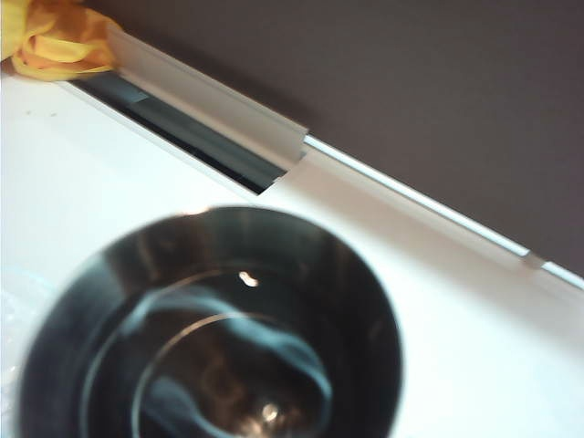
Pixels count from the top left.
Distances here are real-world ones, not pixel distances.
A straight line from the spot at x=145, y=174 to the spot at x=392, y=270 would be 312 millimetres long.
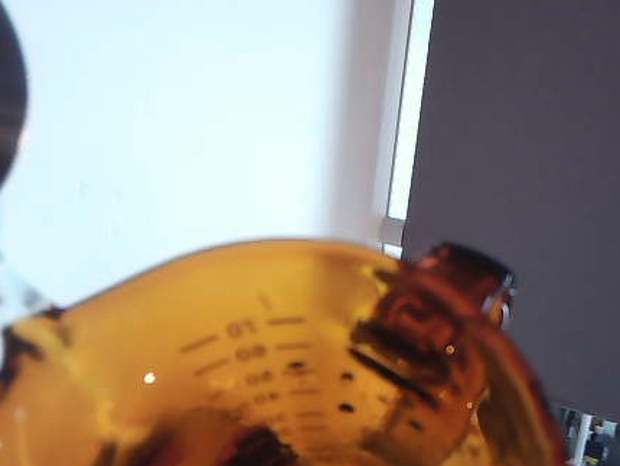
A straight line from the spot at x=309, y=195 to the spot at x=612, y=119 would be 208 millimetres long.
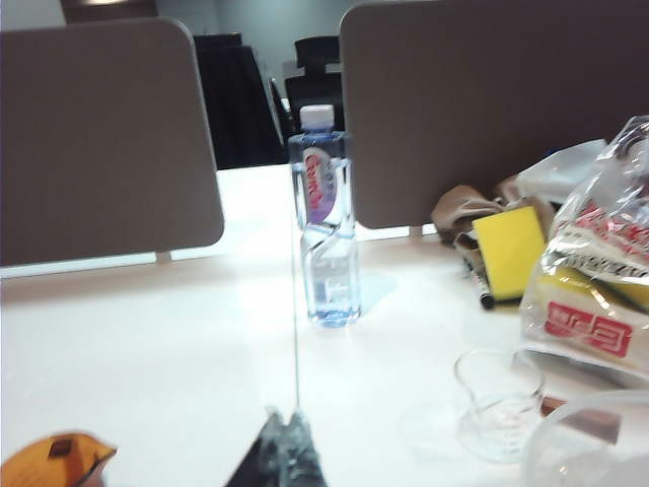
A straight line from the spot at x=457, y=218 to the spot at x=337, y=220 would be 251 millimetres long.
